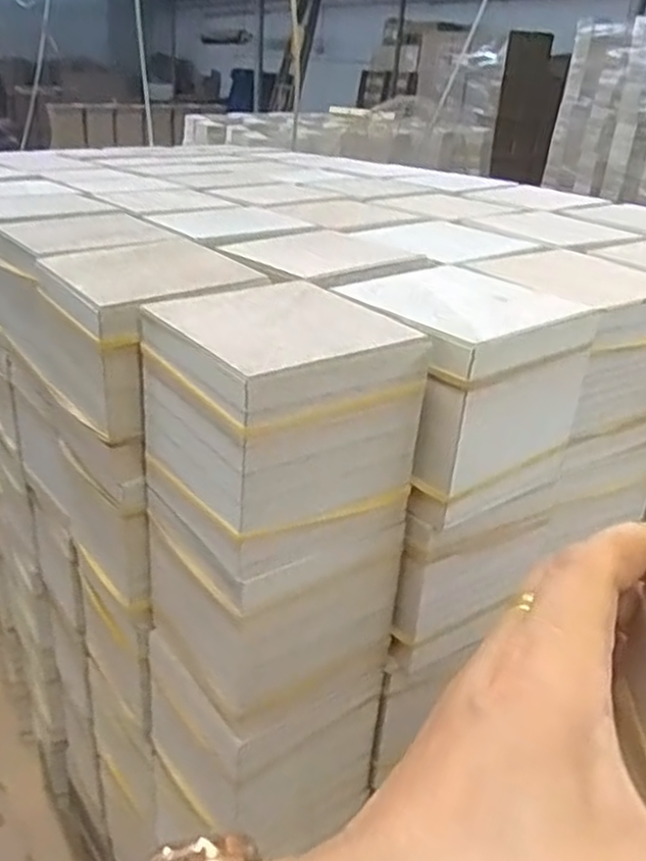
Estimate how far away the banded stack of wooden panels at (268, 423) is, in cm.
32.9
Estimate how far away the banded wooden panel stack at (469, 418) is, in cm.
36.4
